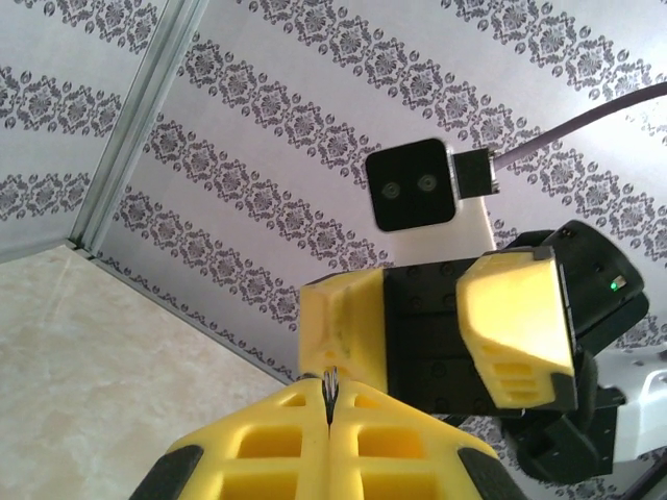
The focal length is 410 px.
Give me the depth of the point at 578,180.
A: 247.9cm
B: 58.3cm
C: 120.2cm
B
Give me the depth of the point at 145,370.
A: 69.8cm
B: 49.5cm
B
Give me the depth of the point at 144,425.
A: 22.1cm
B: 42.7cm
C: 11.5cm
B
